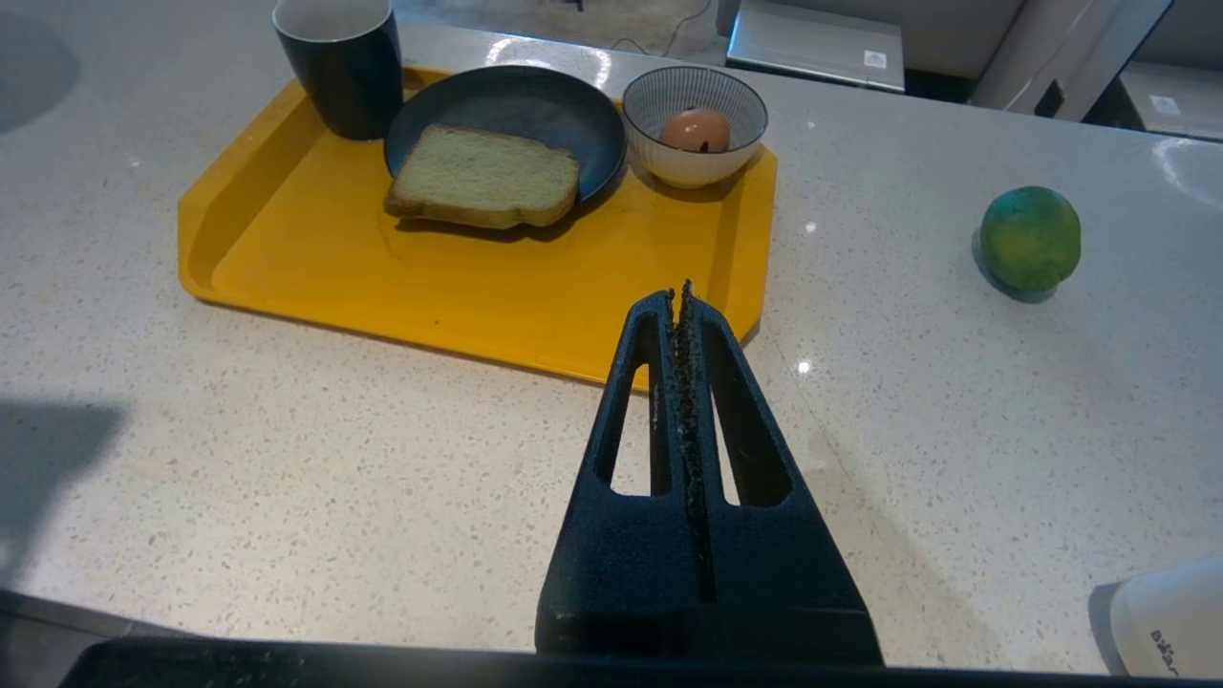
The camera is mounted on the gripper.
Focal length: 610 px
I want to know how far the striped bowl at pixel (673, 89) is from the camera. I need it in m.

0.513 meters

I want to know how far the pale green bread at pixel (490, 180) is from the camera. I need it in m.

0.465 meters

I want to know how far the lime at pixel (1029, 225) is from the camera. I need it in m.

0.429 meters

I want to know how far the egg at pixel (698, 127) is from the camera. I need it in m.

0.494 meters

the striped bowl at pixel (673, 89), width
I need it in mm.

113 millimeters

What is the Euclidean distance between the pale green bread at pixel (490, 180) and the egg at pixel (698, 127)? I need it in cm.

17.3 centimeters

